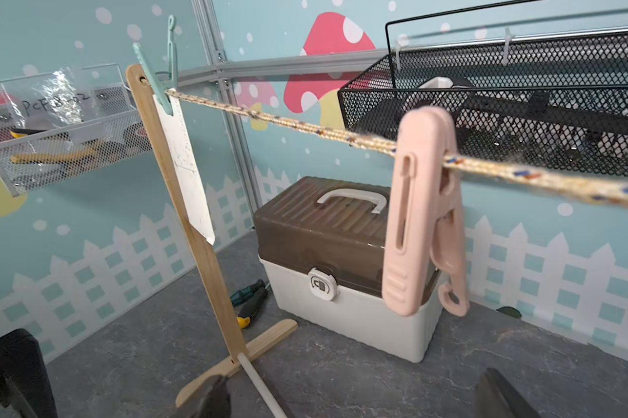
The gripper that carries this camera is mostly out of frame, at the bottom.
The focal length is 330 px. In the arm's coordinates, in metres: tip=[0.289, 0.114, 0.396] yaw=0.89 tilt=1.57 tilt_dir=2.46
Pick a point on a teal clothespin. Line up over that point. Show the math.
Teal clothespin: pixel (157, 84)
Going straight down, the gripper lands: below the picture
Error right in the picture ≈ -0.168 m
Error up in the picture ≈ 0.252 m
Picture right, in the arm's axes = (cos(yaw), sin(yaw)) = (cos(0.89), sin(0.89)) = (0.629, 0.777)
Picture up, in the arm's axes = (-sin(yaw), cos(yaw)) = (-0.777, 0.629)
Move = error right · picture right + error up · picture up = -0.168 · (0.629, 0.777) + 0.252 · (-0.777, 0.629) = (-0.301, 0.028) m
Goal = tip + move = (0.289, 0.114) + (-0.301, 0.028) = (-0.012, 0.142) m
Distance to move = √((-0.301)² + 0.028²) = 0.302 m
Lined up before moving (within 0.02 m)? 0.302 ≥ 0.02, so no
